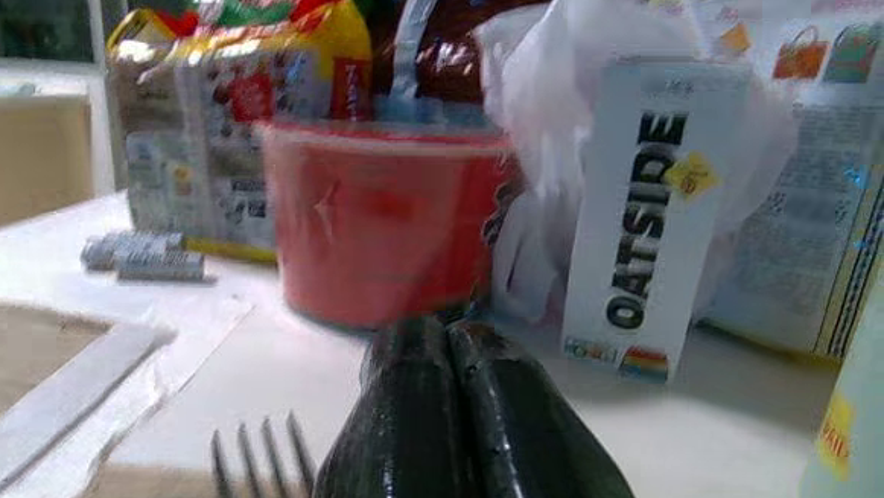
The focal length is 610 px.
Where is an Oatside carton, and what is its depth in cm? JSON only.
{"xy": [668, 113], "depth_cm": 20.3}
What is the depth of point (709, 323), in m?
0.289
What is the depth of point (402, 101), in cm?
36.6
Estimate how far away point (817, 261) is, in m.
0.245
